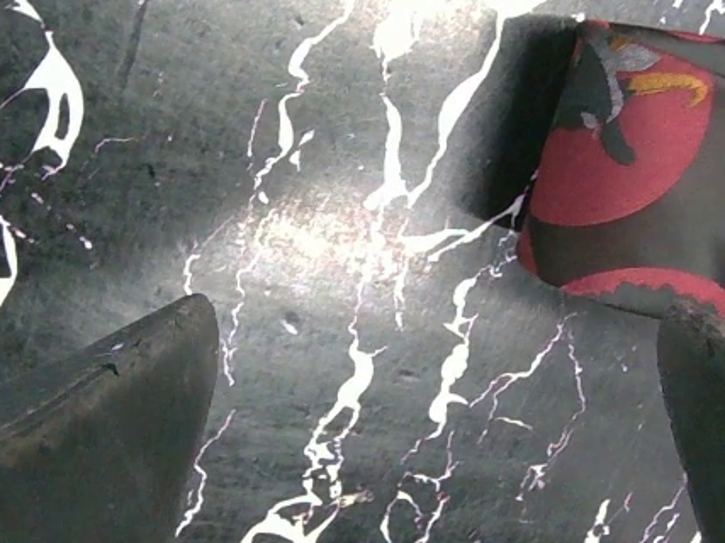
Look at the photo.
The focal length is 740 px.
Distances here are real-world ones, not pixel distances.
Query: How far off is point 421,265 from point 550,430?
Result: 9.1 centimeters
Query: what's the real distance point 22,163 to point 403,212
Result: 10.0 centimeters
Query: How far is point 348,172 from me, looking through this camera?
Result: 20.8 centimeters
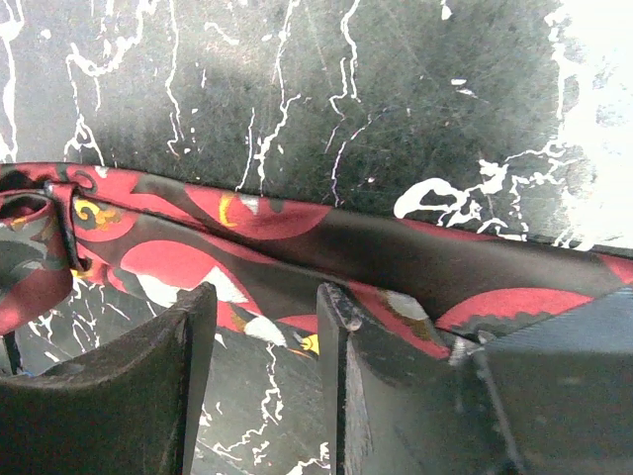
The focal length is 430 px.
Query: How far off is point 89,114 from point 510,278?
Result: 17.4 centimeters
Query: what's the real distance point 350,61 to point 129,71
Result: 8.8 centimeters
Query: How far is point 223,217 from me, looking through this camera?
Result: 16.5 centimeters
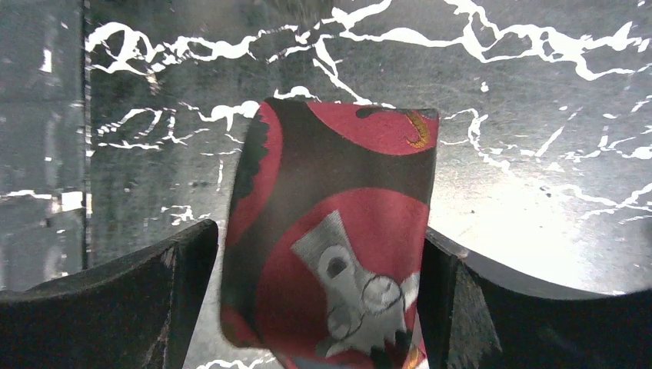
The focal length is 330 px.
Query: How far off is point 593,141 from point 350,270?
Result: 14.5 centimeters
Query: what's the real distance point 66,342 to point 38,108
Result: 17.8 centimeters
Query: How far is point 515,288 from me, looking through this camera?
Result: 7.0 centimeters
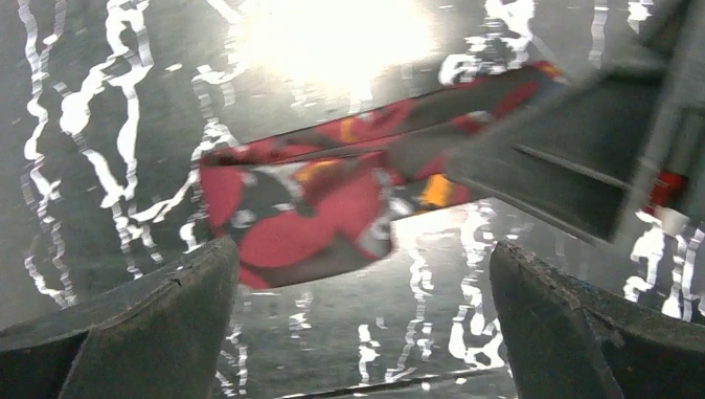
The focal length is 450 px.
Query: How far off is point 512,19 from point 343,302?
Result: 20.8 centimeters
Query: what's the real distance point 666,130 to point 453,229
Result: 16.8 centimeters
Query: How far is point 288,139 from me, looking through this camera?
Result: 26.7 centimeters
